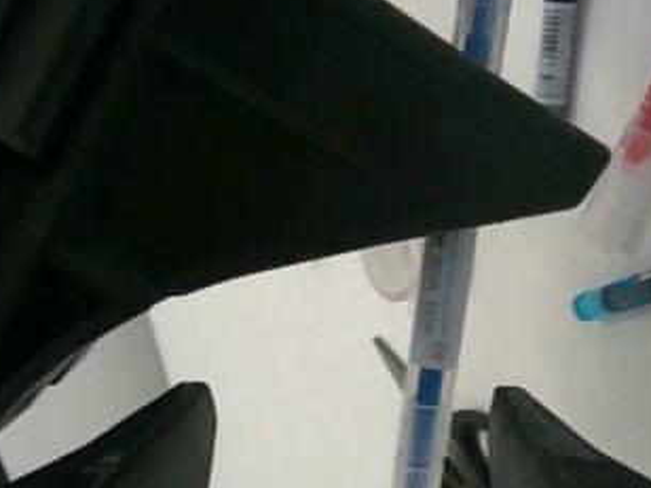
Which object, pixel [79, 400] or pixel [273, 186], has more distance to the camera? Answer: pixel [79, 400]
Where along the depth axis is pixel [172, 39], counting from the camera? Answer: 5.2 in
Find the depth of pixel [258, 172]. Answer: 5.5 in
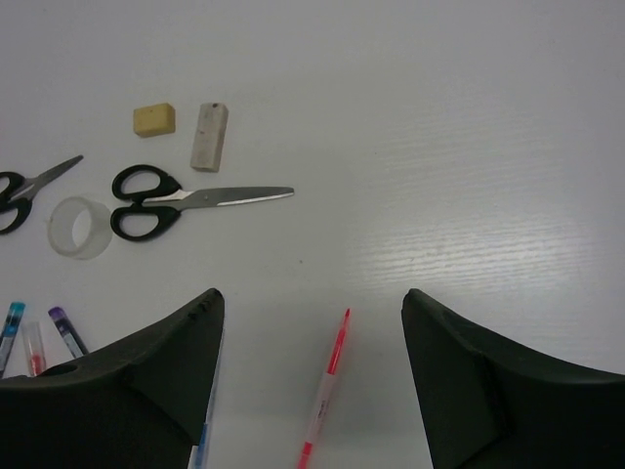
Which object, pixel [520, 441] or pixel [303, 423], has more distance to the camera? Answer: pixel [303, 423]
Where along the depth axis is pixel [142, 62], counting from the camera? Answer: 13.4 in
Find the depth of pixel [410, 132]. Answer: 10.8 in
